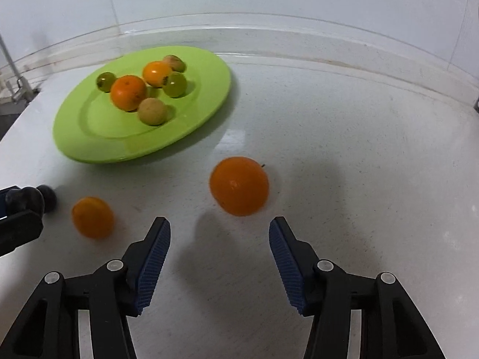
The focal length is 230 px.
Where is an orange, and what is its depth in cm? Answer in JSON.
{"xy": [239, 185], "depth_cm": 13.7}
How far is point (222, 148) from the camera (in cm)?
20.0
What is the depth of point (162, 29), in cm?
30.3
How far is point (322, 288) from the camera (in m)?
0.066
